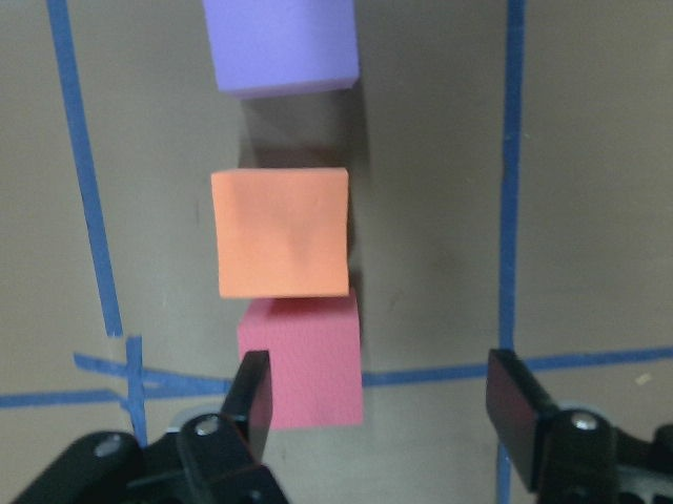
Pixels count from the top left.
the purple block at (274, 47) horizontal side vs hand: Left.
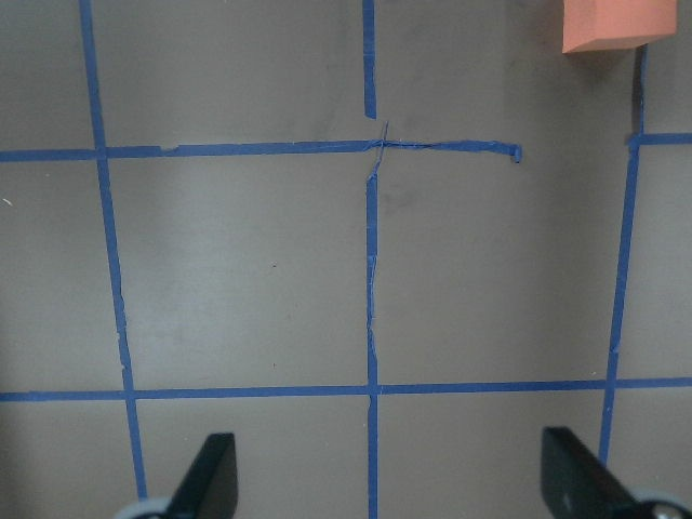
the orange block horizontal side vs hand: Right.
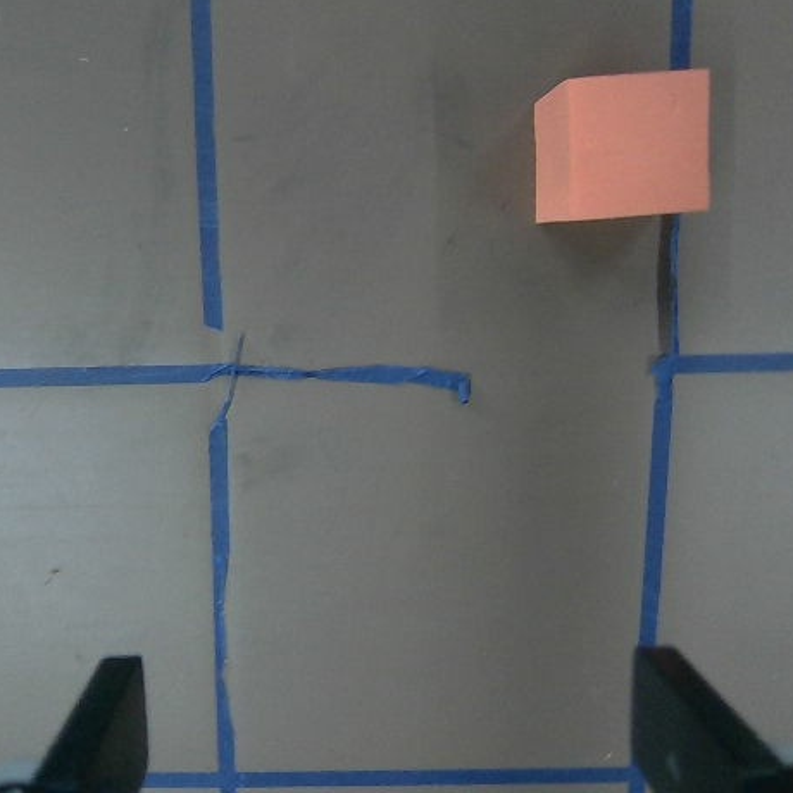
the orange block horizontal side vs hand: Right.
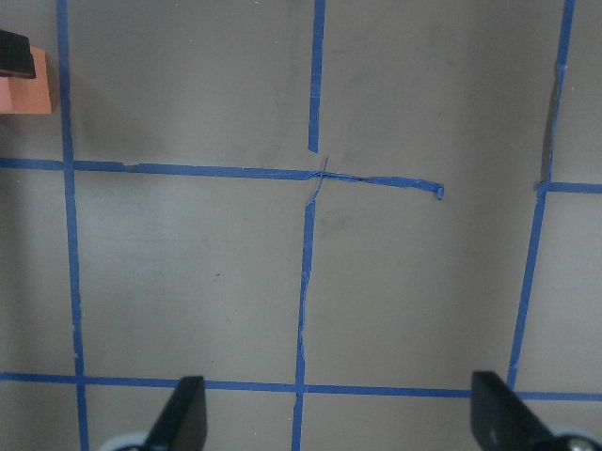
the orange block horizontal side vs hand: Left.
